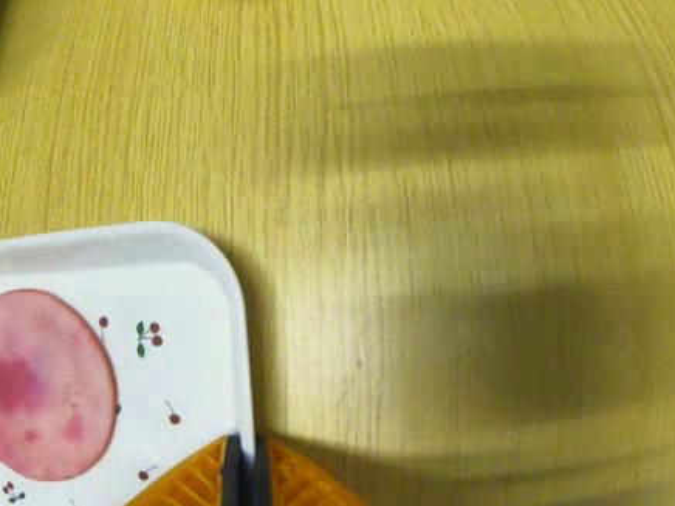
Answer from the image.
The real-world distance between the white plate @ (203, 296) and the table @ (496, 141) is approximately 0.114 m.
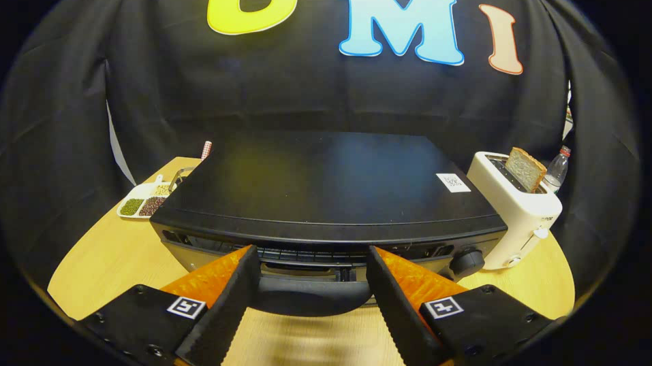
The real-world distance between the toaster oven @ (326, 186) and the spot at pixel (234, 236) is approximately 0.096 m.
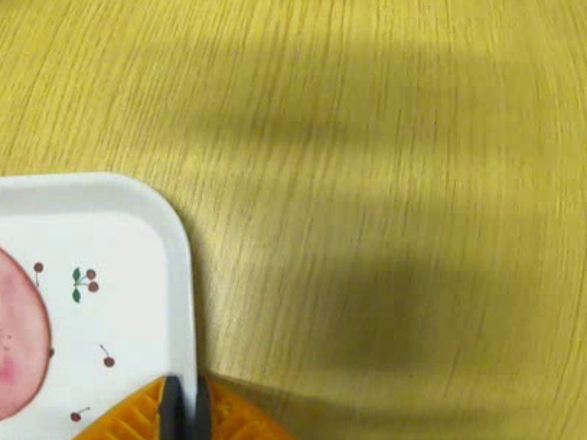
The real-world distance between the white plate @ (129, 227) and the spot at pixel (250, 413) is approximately 0.081 m.
